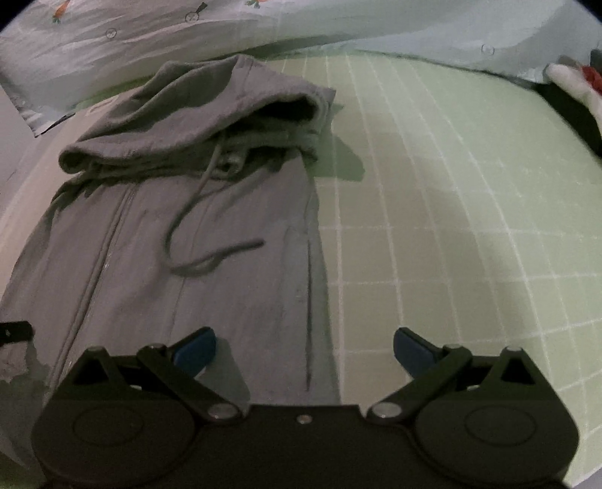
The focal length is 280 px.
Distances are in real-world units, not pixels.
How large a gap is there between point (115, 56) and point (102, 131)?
1.153ft

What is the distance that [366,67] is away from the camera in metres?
0.39

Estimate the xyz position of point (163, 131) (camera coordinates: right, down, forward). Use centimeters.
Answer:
(-15.6, -13.9, 25.3)

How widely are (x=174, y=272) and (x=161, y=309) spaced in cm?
2.9

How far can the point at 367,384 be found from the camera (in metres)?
0.15

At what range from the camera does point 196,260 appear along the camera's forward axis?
7.30 inches

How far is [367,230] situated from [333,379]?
11.0 cm

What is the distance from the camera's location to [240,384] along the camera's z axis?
0.14m

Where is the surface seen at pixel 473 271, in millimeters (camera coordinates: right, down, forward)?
(121, 8, 179)

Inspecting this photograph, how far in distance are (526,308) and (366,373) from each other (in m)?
0.13

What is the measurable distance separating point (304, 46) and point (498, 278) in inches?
20.25

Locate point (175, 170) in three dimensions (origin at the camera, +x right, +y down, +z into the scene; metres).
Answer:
(-0.127, -0.085, 0.238)

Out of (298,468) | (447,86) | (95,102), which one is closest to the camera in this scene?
(298,468)

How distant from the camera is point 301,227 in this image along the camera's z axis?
20.0cm

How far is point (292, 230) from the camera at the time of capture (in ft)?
0.64

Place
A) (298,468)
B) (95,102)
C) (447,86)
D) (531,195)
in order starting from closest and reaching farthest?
(298,468) → (531,195) → (447,86) → (95,102)

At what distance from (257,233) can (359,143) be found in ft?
0.49

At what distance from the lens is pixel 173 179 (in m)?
0.24

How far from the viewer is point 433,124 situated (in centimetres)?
28.7

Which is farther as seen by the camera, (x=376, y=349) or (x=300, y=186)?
(x=300, y=186)

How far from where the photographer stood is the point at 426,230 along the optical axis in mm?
201

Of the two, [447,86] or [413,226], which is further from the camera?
[447,86]
